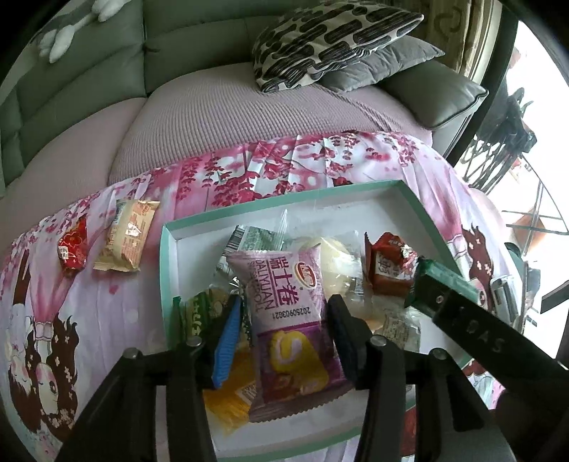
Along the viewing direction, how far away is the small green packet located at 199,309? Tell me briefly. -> I'd estimate 16.1 cm.
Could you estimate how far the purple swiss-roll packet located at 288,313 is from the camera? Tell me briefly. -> Depth: 9.7 cm.
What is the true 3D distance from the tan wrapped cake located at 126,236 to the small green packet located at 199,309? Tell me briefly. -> My estimate is 12.2 cm.
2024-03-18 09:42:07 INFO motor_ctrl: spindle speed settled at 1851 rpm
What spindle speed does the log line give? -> 1851 rpm
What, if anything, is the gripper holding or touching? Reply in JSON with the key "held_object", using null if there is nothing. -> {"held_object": "purple packet"}
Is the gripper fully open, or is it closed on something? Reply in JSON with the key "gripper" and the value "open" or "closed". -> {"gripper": "closed"}
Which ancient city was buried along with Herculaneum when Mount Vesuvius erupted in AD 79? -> Pompeii
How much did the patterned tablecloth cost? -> I can't tell the tablecloth's price from the photo.
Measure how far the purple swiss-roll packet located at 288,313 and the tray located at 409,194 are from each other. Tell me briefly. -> Estimated: 23.8 cm.
